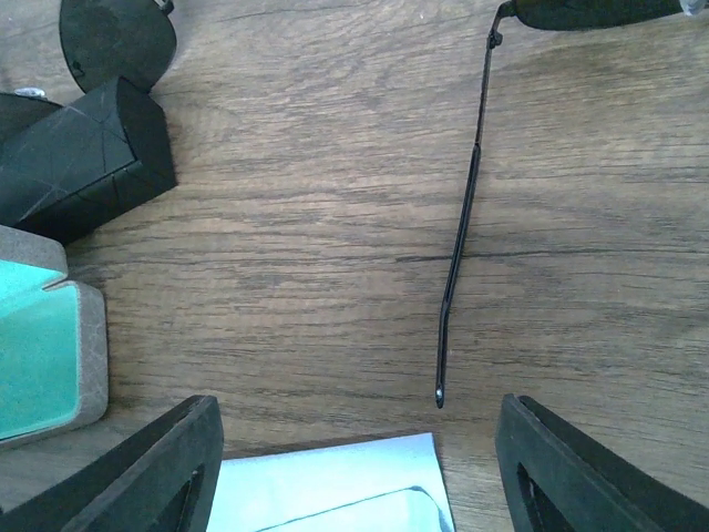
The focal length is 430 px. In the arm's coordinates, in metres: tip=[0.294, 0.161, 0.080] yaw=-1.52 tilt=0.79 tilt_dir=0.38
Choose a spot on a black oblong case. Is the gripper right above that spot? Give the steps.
Black oblong case: pixel (78, 155)
Where the gripper would land: (416, 413)
Error right in the picture ≈ -0.146 m
Error up in the picture ≈ 0.111 m
Picture right, in the arm's axes = (cos(yaw), sin(yaw)) = (cos(-1.52), sin(-1.52)) = (0.051, -0.999)
Picture up, in the arm's axes = (-sin(yaw), cos(yaw)) = (0.999, 0.051)
Move = error right × picture right + error up × picture up = -0.146 × (0.051, -0.999) + 0.111 × (0.999, 0.051) = (0.103, 0.152) m
New position = tip + move = (0.294, 0.161) + (0.103, 0.152) = (0.397, 0.313) m
Length of the move = √(0.103² + 0.152²) = 0.184 m
Lined up (within 0.02 m)? 0.184 ≥ 0.02, so no
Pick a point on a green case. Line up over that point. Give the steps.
Green case: pixel (33, 366)
Where the gripper would land: (416, 413)
Error right in the picture ≈ -0.195 m
Error up in the picture ≈ 0.019 m
Picture right, in the arm's axes = (cos(yaw), sin(yaw)) = (cos(-1.52), sin(-1.52)) = (0.051, -0.999)
Picture up, in the arm's axes = (-sin(yaw), cos(yaw)) = (0.999, 0.051)
Move = error right × picture right + error up × picture up = -0.195 × (0.051, -0.999) + 0.019 × (0.999, 0.051) = (0.009, 0.196) m
New position = tip + move = (0.294, 0.161) + (0.009, 0.196) = (0.303, 0.357) m
Length of the move = √(0.009² + 0.196²) = 0.196 m
Lined up already (within 0.02 m)? 0.196 ≥ 0.02, so no
